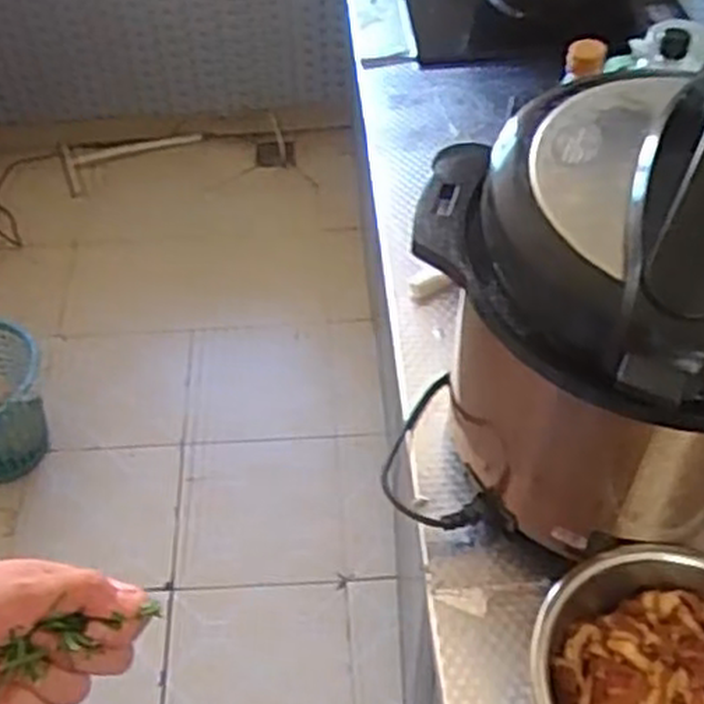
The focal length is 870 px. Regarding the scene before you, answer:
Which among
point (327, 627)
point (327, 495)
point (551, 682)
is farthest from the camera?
point (327, 495)

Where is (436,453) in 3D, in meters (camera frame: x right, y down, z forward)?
(0.079, 0.095, 0.826)

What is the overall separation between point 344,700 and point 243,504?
16.77 inches

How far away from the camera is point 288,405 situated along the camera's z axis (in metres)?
1.872

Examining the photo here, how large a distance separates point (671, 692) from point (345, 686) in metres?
0.941

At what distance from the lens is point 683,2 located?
53.71 inches

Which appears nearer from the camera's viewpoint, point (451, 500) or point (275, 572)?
point (451, 500)

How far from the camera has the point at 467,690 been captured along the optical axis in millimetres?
674

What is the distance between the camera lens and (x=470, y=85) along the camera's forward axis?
1216 millimetres

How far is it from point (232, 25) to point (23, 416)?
1213mm

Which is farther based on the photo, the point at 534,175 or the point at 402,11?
the point at 402,11

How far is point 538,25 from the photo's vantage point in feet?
4.288

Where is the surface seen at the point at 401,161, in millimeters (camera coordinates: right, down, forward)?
(67, -260, 1170)

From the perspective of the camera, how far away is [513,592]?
0.722 meters

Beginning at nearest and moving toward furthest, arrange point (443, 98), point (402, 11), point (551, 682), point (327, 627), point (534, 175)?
point (534, 175), point (551, 682), point (443, 98), point (402, 11), point (327, 627)

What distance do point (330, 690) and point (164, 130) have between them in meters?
1.679

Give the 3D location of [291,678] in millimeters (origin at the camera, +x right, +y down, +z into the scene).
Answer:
(-104, 549, 1487)

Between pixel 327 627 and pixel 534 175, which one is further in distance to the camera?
pixel 327 627

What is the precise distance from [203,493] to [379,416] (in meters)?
0.393

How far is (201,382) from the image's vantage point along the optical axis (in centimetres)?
192.8

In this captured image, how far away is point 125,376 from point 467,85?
1.088 meters

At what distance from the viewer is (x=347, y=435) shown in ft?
5.918

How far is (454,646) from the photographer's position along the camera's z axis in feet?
2.270
